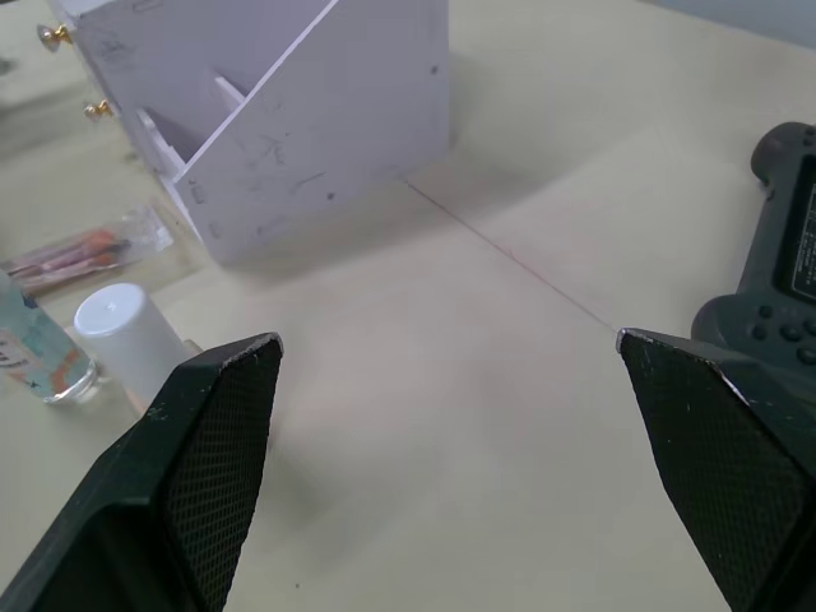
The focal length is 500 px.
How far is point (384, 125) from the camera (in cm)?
33.5
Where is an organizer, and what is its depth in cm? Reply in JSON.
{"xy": [268, 109], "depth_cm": 27.2}
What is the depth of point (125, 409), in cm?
25.6
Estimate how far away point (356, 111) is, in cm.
31.2
